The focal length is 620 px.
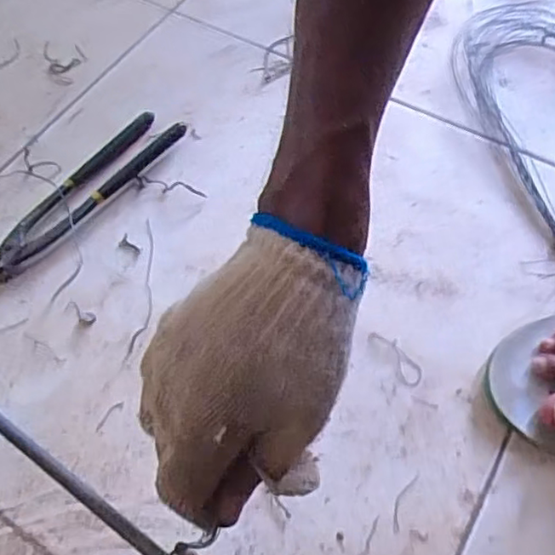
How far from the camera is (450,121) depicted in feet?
2.009

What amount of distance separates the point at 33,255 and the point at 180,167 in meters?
0.153

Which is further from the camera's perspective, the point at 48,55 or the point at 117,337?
the point at 48,55

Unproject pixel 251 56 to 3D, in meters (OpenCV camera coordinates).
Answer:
(-0.027, -0.233, 0.647)

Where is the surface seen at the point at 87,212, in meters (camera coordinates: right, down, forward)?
(-0.164, -0.056, 0.530)

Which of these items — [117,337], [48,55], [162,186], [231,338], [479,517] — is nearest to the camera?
[231,338]

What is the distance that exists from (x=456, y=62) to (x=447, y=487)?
0.429m

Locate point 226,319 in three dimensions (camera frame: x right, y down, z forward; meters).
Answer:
(-0.023, 0.019, 0.284)

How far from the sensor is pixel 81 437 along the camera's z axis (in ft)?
1.487

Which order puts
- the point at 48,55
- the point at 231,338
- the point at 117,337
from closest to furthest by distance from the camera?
1. the point at 231,338
2. the point at 117,337
3. the point at 48,55

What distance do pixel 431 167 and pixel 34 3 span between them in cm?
45.8

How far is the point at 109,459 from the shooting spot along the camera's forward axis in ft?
1.468

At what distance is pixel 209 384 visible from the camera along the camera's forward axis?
0.275m

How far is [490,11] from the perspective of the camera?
0.662 m

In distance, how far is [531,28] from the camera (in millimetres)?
658

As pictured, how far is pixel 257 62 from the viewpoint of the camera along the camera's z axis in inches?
25.39

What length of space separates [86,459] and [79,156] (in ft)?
0.907

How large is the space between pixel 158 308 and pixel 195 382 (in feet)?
0.785

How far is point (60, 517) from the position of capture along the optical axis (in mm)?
427

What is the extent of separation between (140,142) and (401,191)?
248 millimetres

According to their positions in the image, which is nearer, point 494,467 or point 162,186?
point 494,467

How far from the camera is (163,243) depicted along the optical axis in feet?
1.764

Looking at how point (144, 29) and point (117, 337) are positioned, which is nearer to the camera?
point (117, 337)
